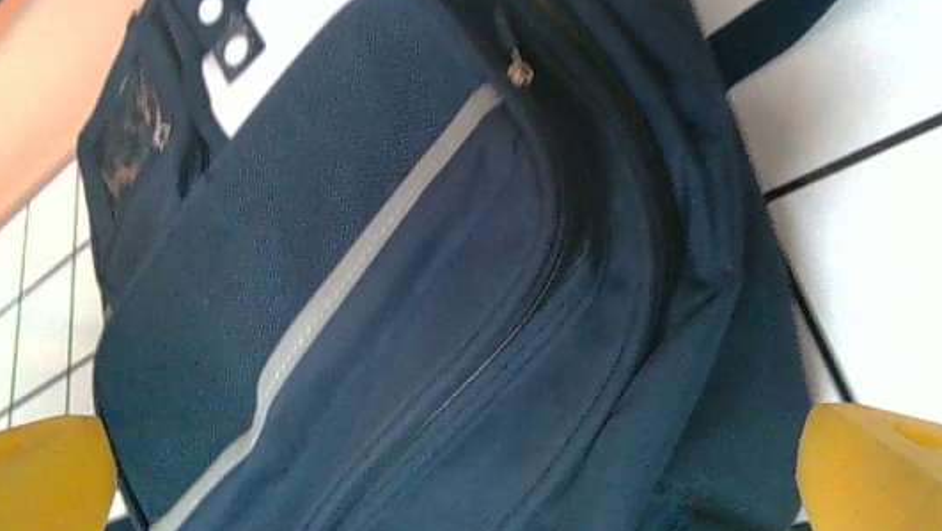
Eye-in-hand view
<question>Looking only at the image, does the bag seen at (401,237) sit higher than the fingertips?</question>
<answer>Yes.</answer>
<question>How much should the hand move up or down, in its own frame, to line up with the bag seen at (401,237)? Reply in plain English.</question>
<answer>It's 40 millimetres down in the gripper's frame.</answer>
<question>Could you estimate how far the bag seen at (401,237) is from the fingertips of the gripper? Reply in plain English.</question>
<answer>The bag seen at (401,237) is 130 millimetres away.</answer>
